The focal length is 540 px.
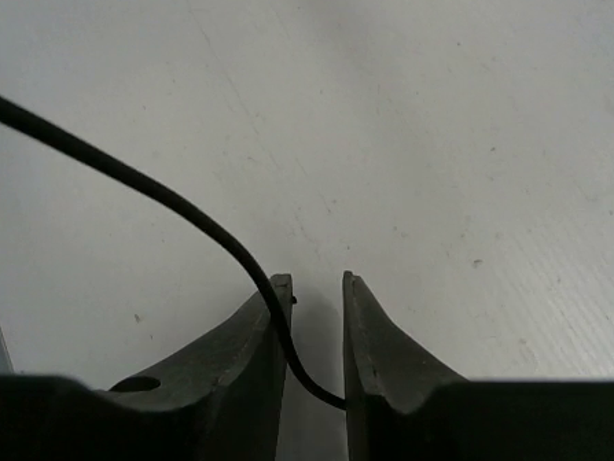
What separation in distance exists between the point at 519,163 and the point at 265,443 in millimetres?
125

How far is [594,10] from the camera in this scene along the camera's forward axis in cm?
20.1

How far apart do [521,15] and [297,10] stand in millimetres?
86

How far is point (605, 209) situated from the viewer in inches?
6.72

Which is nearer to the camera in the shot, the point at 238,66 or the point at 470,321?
the point at 470,321

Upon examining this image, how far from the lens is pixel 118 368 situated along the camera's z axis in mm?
155

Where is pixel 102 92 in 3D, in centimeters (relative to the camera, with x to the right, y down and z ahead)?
(-7.1, -4.8, 18.9)

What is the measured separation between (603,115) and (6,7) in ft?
0.725

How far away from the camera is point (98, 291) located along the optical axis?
16.4 centimetres

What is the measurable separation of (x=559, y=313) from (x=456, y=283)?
3.2 centimetres

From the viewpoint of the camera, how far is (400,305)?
0.526ft

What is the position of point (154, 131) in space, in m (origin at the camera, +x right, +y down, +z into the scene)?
(-0.051, -0.033, 0.183)

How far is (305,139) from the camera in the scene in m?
0.181

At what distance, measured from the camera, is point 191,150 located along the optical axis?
0.180 m

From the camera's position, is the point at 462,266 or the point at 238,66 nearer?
the point at 462,266

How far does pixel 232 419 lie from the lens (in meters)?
0.074
